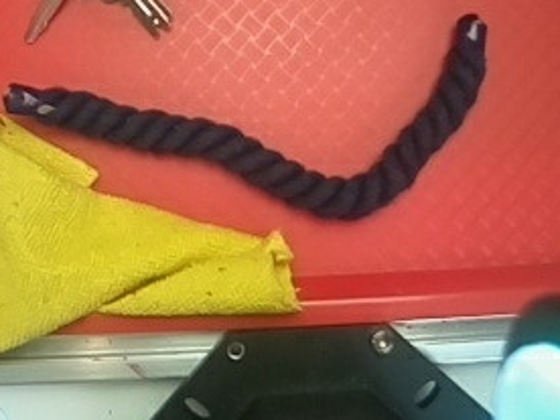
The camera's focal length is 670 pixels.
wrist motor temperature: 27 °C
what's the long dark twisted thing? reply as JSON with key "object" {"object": "rope"}
Estimate the camera's range to the yellow cloth at (61, 252). Measure in centimetres. 25.8
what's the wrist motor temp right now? The wrist motor is at 27 °C.
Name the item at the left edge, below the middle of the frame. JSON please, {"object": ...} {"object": "yellow cloth"}
Estimate the distance from the camera to the spot at pixel (128, 341). Measure in centimetres. 28.2
How far is it from the yellow cloth at (61, 252) over to the spot at pixel (558, 214) (centimetres)? 20.7
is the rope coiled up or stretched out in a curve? stretched out in a curve
How long would a straight line from the spot at pixel (512, 33) to the spot at pixel (128, 341) be (centimetres)? 21.1
